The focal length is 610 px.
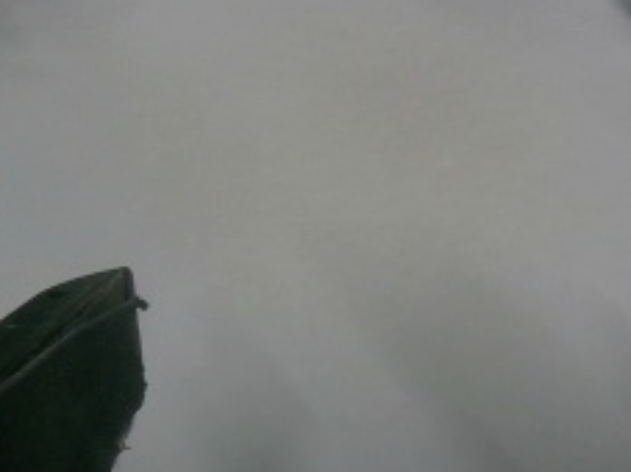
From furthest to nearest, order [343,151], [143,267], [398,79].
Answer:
[398,79] → [343,151] → [143,267]

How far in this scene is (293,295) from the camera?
0.17m

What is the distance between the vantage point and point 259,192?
193mm

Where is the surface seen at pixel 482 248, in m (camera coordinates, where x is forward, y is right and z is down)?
(0.167, 0.047, 0.004)

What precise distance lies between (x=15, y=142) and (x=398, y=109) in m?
0.14

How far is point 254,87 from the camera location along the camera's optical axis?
22.9 cm

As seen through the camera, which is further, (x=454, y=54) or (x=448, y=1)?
(x=448, y=1)

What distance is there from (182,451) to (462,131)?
0.429 feet

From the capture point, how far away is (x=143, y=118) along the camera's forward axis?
8.86 inches

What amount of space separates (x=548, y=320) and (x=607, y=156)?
67 millimetres

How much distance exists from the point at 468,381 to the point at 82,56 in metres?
0.20

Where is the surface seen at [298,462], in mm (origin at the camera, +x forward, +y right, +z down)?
(135, -3, 51)

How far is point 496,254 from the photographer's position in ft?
0.54

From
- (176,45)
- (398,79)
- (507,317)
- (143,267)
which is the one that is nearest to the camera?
(507,317)

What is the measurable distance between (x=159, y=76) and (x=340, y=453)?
0.547 feet

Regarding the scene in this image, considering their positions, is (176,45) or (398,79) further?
(176,45)

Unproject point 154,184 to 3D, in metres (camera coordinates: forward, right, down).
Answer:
(0.201, -0.051, -0.016)

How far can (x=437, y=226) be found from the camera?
17.5 centimetres

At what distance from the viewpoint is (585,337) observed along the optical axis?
0.476ft

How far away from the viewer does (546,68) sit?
217 mm

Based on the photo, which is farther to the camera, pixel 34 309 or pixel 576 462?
pixel 576 462

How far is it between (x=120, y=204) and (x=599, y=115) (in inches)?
6.29

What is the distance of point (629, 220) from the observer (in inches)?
6.58
